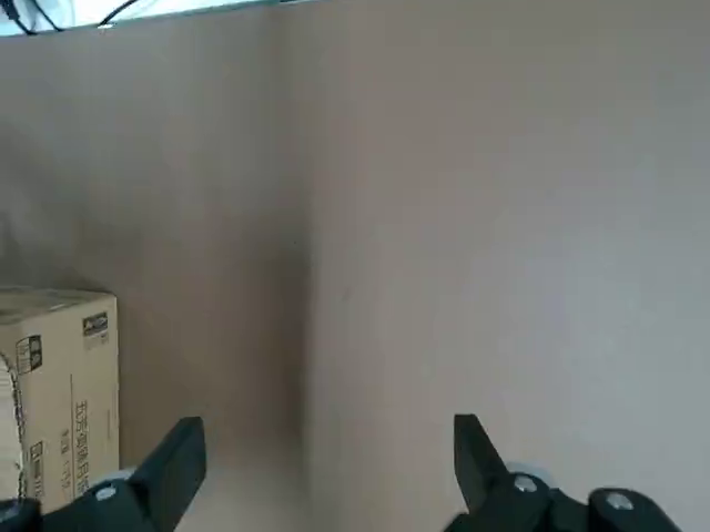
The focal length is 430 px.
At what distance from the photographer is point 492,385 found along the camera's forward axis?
56.7 centimetres

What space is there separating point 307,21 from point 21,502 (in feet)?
1.860

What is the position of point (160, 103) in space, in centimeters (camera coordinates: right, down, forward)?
(-25.6, -21.4, 55.6)

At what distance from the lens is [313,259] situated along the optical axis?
56.5cm

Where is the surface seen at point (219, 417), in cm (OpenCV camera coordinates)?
(-19.2, 20.9, 59.8)

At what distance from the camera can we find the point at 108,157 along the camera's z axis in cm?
56.9

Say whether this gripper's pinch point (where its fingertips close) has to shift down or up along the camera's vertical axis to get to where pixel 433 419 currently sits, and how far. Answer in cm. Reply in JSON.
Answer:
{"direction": "down", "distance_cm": 15.0}

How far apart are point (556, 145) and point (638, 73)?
12.6 centimetres

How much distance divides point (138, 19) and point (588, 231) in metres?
0.635

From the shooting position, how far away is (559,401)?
56.3 centimetres

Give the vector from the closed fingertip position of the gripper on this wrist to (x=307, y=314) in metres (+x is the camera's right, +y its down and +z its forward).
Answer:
(-0.056, 0.007, 0.418)

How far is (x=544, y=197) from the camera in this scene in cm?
53.8

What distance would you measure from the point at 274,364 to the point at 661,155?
559 millimetres

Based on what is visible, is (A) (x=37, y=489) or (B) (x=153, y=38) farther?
(B) (x=153, y=38)

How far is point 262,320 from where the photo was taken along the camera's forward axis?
0.579 metres

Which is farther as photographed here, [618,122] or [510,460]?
[510,460]

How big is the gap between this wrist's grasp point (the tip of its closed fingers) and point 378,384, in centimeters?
43.5

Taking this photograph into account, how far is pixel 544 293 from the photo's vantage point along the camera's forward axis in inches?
21.64

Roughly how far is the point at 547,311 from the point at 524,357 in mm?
67

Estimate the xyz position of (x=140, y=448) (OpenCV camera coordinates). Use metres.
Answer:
(-0.311, 0.260, 0.613)

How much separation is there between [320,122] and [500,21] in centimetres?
25.2

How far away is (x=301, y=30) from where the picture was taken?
0.535 metres

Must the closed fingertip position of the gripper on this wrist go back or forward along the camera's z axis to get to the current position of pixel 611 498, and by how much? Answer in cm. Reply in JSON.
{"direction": "back", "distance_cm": 6.6}

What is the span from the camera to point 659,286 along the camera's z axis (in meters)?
0.538

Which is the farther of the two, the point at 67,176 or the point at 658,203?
the point at 67,176
